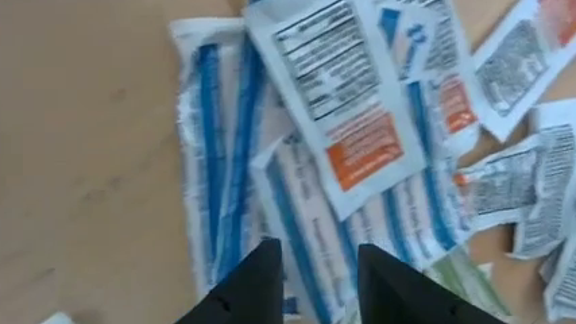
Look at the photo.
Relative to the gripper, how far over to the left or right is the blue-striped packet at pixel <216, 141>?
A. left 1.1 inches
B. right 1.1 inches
A. left 1.1 inches
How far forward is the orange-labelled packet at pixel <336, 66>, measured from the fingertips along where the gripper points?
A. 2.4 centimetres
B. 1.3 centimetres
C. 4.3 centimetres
A. 2.4 centimetres
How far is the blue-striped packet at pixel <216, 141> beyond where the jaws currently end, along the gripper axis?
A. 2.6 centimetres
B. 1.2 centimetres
B. 1.2 centimetres
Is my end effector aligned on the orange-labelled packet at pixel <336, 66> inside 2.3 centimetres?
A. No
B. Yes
A. No
